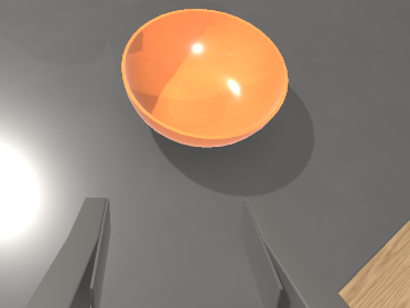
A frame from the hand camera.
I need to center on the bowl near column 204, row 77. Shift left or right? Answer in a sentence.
Measured against the claw, the bowl near column 204, row 77 lies right.

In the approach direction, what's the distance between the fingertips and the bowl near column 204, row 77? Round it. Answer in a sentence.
Depth-wise, along the approach, the bowl near column 204, row 77 lies in front of the fingers by 31 centimetres.

